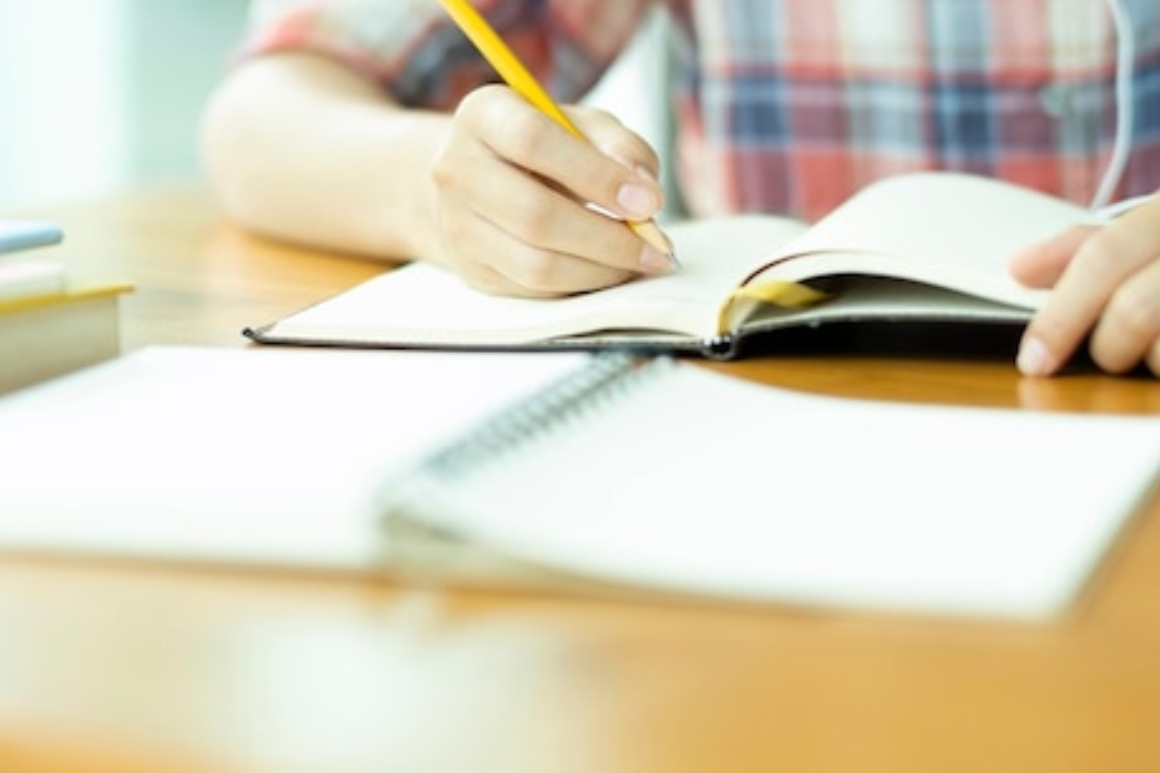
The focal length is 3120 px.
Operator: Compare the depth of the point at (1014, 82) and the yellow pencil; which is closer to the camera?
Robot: The yellow pencil
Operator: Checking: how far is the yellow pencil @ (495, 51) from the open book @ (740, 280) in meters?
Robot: 0.14m
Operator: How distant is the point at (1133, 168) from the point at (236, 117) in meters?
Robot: 0.43m
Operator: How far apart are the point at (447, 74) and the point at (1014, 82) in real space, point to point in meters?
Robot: 0.28m
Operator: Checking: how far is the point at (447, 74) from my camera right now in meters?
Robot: 1.51m
